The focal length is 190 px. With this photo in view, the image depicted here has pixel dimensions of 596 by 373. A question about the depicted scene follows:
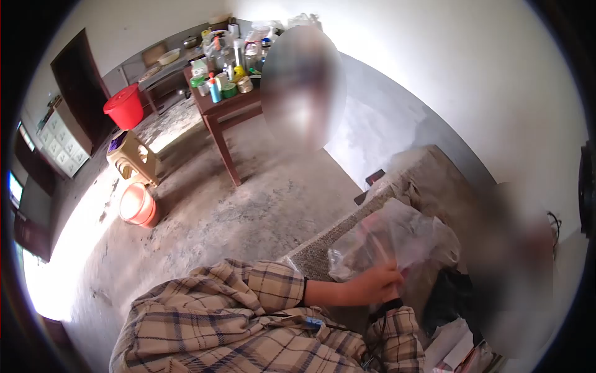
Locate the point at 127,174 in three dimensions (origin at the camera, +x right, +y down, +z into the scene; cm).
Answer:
(-204.3, -17.4, 152.5)

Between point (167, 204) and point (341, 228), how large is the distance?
170.3cm

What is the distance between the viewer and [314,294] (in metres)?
0.31

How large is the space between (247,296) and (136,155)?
6.621 ft

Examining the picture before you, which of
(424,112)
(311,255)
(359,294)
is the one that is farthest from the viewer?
(424,112)

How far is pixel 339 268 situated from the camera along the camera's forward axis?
19.09 inches

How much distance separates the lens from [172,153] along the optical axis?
1801 millimetres

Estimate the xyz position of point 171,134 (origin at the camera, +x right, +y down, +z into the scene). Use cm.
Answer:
(-170.6, -70.8, 200.4)

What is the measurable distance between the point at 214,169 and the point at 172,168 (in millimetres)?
546

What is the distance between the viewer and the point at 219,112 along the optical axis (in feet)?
3.26

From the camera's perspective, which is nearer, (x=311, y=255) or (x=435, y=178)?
(x=311, y=255)

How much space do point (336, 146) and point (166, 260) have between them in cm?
177.2

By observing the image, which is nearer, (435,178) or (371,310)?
(371,310)

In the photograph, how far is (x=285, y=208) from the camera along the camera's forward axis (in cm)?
150.7

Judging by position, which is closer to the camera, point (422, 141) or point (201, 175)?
point (422, 141)

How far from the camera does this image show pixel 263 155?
172.8 centimetres

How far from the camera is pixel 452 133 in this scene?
67.8 centimetres

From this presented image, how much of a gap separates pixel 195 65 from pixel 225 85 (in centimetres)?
47.5

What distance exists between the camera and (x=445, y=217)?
575 millimetres

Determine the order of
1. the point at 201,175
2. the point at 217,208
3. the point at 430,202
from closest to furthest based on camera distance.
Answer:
the point at 430,202 → the point at 217,208 → the point at 201,175

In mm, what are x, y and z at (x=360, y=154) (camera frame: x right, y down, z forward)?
(434, -256, 1373)

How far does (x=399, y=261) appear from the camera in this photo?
342 mm

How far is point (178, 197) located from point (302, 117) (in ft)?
4.54
